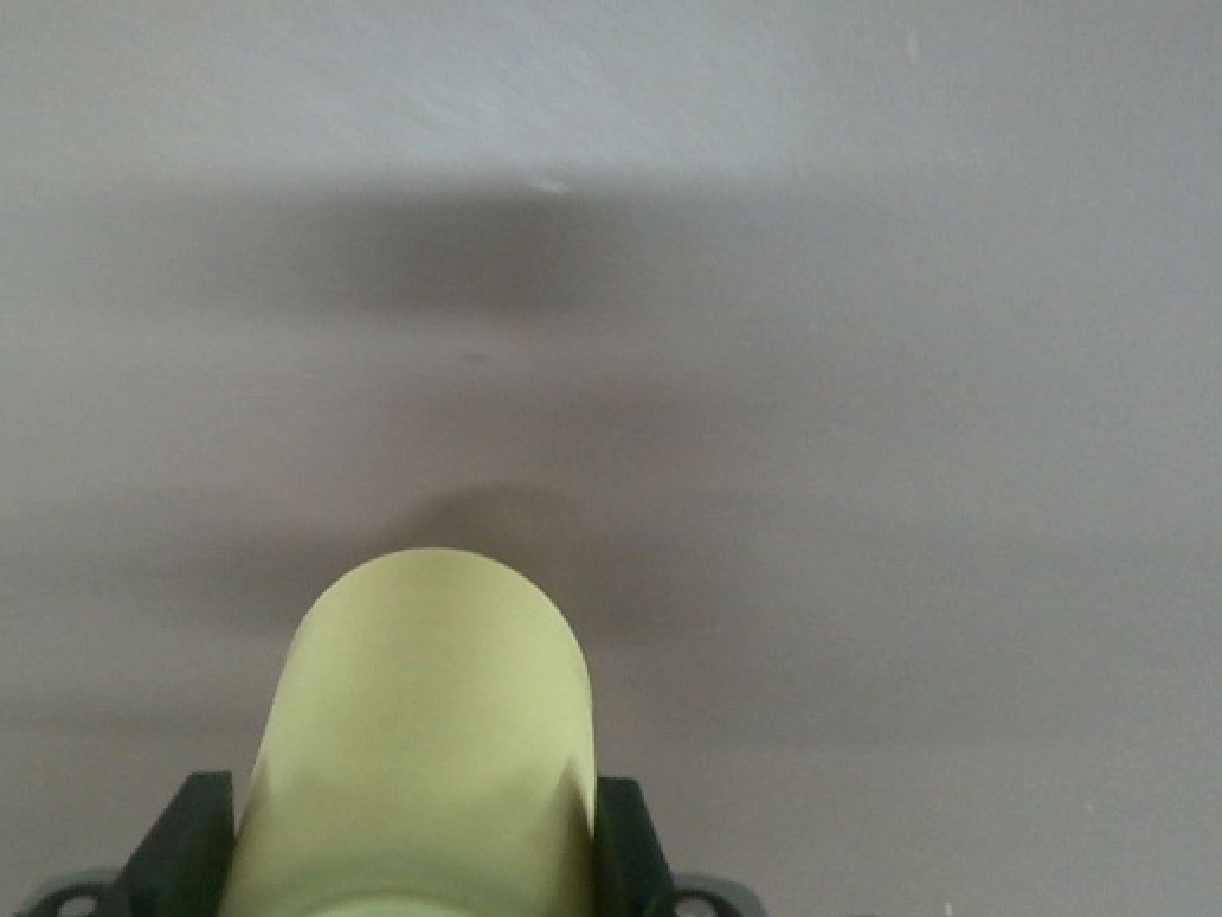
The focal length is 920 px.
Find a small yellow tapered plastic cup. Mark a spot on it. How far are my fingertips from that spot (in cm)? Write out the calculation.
Where the fingertips would meet: pixel (419, 821), depth ≈ 16.4 cm
Small yellow tapered plastic cup: pixel (408, 899), depth ≈ 11.7 cm
Ahead = object depth - fingertip depth = 11.7 - 16.4 = -4.7 cm
Right of the fingertips ≈ 0.2 cm
Down from the fingertips ≈ -0.7 cm
Straight-line distance = sqrt(ahead^2 + right^2 + down^2) = sqrt((-4.7)^2 + 0.2^2 + (-0.7)^2) = 4.8 cm
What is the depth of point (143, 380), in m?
0.24
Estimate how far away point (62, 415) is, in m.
0.25
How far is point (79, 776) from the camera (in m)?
0.29
